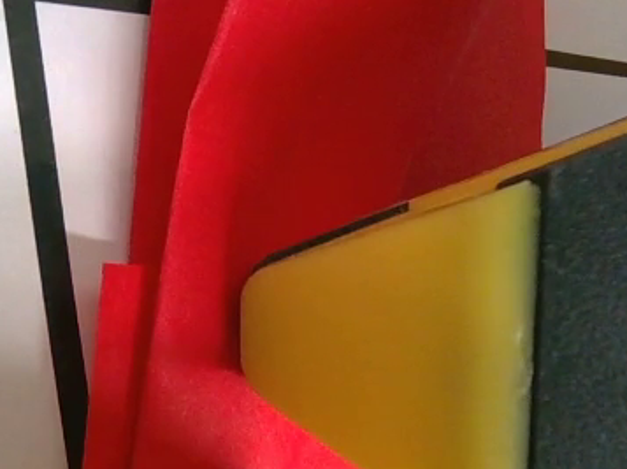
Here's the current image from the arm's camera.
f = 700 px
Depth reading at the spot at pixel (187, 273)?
From the viewpoint of this photo, the spot at pixel (187, 273) is 0.088 meters away.

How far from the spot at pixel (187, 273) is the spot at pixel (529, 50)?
The distance from the spot at pixel (529, 50) to the spot at pixel (187, 273) is 0.099 meters.

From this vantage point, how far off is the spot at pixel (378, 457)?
In this image, the depth of the spot at pixel (378, 457) is roughly 0.072 meters.

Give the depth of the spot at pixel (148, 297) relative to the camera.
From the lens, the spot at pixel (148, 297) is about 0.087 meters away.

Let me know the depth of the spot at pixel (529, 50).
The spot at pixel (529, 50) appears at a camera distance of 0.153 meters.

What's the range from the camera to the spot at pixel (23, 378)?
In this image, the depth of the spot at pixel (23, 378) is roughly 0.077 meters.

